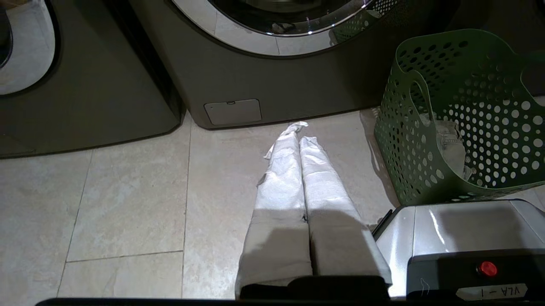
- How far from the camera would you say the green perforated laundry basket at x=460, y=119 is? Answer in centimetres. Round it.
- 79 cm
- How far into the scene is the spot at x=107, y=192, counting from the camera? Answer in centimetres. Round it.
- 87 cm
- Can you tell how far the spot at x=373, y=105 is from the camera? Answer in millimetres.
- 943 mm
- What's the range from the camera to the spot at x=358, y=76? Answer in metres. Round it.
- 0.80 m
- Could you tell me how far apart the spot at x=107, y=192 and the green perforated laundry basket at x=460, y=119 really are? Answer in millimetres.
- 1096 mm
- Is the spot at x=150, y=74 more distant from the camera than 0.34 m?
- yes
